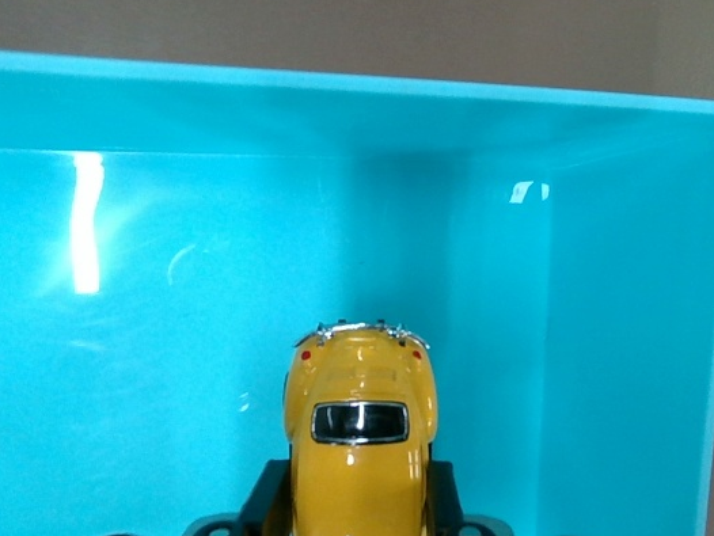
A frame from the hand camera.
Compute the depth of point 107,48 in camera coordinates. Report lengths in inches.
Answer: I'd estimate 8.4 in.
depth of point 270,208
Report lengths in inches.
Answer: Approximately 8.9 in.
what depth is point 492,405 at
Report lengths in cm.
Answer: Looks like 25.9 cm.
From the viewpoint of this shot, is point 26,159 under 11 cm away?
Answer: no
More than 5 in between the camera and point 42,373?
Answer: yes
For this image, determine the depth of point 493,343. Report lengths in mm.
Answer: Point 493,343 sits about 255 mm away.
